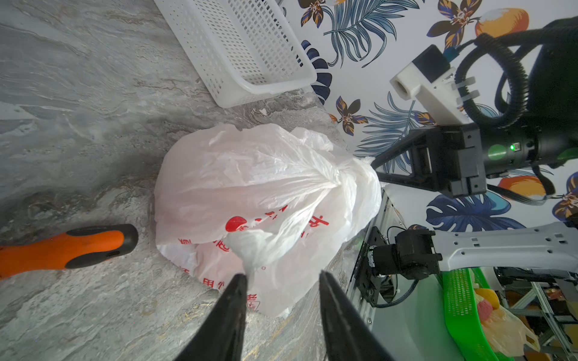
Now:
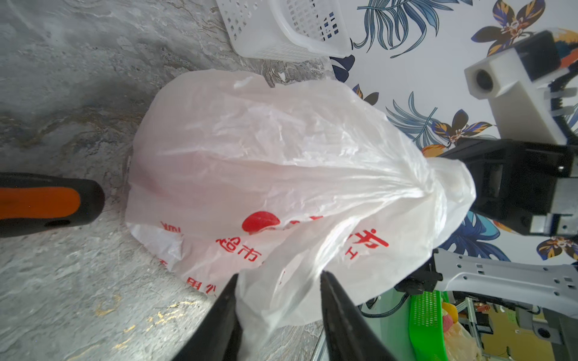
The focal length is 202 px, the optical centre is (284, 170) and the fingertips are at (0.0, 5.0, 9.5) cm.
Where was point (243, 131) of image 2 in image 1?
[216, 171]
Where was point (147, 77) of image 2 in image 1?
[156, 145]
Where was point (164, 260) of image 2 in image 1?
[186, 269]
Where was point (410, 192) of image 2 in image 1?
[325, 185]
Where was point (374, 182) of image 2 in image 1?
[301, 183]
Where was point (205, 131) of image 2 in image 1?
[195, 177]
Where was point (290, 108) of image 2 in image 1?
[243, 150]
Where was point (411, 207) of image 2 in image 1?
[337, 194]
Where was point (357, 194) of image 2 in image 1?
[289, 193]
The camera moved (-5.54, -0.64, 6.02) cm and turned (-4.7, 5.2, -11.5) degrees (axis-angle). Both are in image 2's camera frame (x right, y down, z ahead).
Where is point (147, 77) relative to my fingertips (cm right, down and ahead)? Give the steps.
Same point in image 1: (156, 145)
Lens distortion: small, but non-square pixels can throw off triangulation
Depth by eye: about 19.7 cm
Right of the camera: about -13.4 cm
Down from the camera: about -8.5 cm
From the fingertips = (right, down, depth) - fingertips = (-13.4, -8.5, 19.7) - (0.0, 5.0, 9.5) = (-13.4, -13.5, 10.2) cm
If I closed now, would that point be between the fingertips? no
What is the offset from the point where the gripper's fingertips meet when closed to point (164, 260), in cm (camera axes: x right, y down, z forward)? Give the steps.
Same point in image 1: (186, 269)
Lens distortion: small, but non-square pixels can throw off triangulation
Depth by eye: about 16.0 cm
Right of the camera: about -9.5 cm
Down from the camera: about 6.7 cm
From the fingertips = (right, down, depth) - fingertips = (-9.5, 6.7, 16.0) - (0.0, 5.0, 9.5) = (-9.5, 1.7, 6.5) cm
If I closed now, would that point be between the fingertips? no
